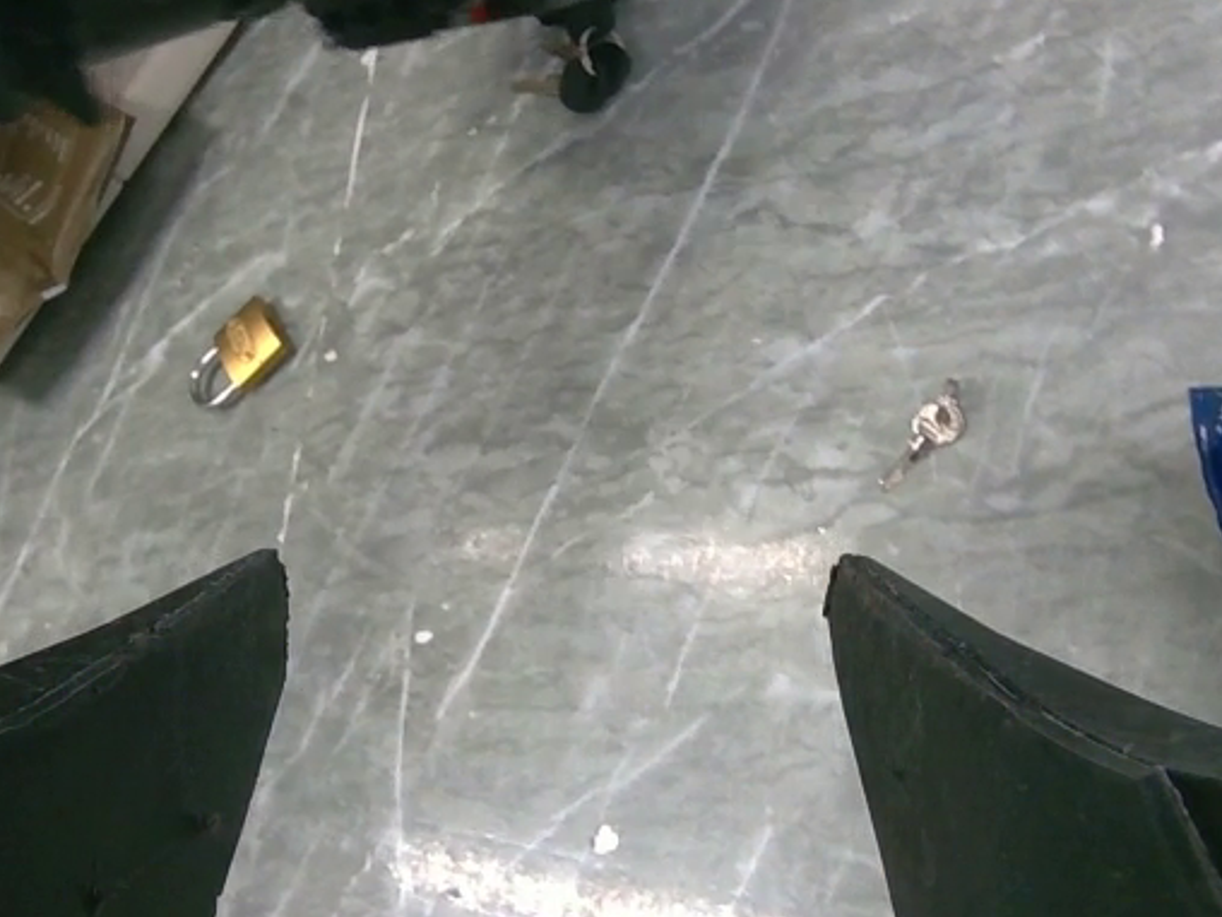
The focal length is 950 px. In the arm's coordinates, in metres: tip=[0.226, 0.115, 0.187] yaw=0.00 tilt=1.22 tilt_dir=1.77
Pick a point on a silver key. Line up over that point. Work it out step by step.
Silver key: at (939, 424)
Where the gripper would land: (839, 658)
Gap right in the image: about 0.037 m
Gap up in the image: about 0.073 m
Image right, in the arm's axes = (cos(yaw), sin(yaw)) = (cos(0.00), sin(0.00)) = (1.000, 0.000)
Image up, in the arm's axes = (-sin(yaw), cos(yaw)) = (0.000, 1.000)
Move = gap right * image right + gap up * image up = 0.037 * (1.000, 0.000) + 0.073 * (0.000, 1.000) = (0.037, 0.073) m
Target = tip + move = (0.226, 0.115) + (0.037, 0.073) = (0.263, 0.188) m
Distance to move = sqrt(0.037^2 + 0.073^2) = 0.082 m
Lined up before the move (within 0.02 m)? 0.082 >= 0.02, so no
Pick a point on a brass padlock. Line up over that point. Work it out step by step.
Brass padlock: at (248, 350)
Where the gripper would land: (839, 658)
Gap right in the image: about -0.263 m
Gap up in the image: about 0.150 m
Image right, in the arm's axes = (cos(yaw), sin(yaw)) = (cos(0.00), sin(0.00)) = (1.000, 0.000)
Image up, in the arm's axes = (-sin(yaw), cos(yaw)) = (0.000, 1.000)
Move = gap right * image right + gap up * image up = -0.263 * (1.000, 0.000) + 0.150 * (0.000, 1.000) = (-0.263, 0.150) m
Target = tip + move = (0.226, 0.115) + (-0.263, 0.150) = (-0.037, 0.265) m
Distance to move = sqrt((-0.263)^2 + 0.150^2) = 0.303 m
Lined up before the move (within 0.02 m)? 0.303 >= 0.02, so no
